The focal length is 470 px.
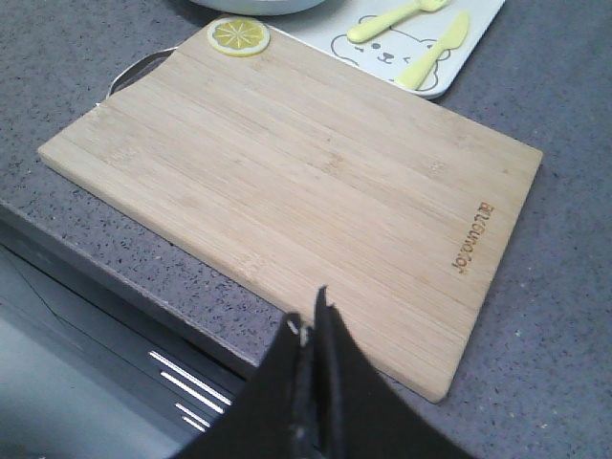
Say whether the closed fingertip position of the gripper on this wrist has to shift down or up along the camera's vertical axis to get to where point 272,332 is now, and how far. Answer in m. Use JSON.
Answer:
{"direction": "down", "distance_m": 0.042}

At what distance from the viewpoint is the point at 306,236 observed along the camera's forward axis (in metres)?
0.331

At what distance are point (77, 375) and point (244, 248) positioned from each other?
93.3 cm

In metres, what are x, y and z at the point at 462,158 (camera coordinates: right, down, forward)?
(0.131, -0.050, 0.390)

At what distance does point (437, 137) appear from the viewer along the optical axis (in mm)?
401

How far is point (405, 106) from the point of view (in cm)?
41.8

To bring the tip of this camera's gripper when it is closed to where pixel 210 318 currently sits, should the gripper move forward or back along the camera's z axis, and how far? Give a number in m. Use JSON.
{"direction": "forward", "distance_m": 0.191}

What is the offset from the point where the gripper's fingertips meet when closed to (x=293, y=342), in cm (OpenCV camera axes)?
(-0.5, -0.7, -2.1)

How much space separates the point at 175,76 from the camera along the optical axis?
41.1cm

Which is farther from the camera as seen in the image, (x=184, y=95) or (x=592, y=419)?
(x=184, y=95)

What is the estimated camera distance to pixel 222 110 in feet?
1.290

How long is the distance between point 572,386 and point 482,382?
0.197 ft

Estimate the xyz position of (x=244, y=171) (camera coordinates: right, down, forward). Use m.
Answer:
(-0.045, -0.036, 0.358)

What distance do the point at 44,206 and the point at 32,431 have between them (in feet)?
2.889

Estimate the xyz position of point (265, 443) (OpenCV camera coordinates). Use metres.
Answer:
(-0.005, 0.030, 0.064)

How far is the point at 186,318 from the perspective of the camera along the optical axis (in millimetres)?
307

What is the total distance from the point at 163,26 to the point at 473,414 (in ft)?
1.430

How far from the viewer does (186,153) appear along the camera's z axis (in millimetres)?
363

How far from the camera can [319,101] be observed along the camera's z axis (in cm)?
41.1

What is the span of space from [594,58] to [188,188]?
0.469 metres

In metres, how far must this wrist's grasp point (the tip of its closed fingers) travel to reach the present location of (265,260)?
0.203

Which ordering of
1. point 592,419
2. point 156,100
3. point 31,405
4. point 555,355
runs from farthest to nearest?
point 31,405 > point 156,100 > point 555,355 > point 592,419

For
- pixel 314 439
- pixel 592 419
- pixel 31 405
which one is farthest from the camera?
pixel 31 405

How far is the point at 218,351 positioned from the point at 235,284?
45 millimetres

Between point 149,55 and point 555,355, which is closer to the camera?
point 555,355

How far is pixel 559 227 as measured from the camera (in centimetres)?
38.2
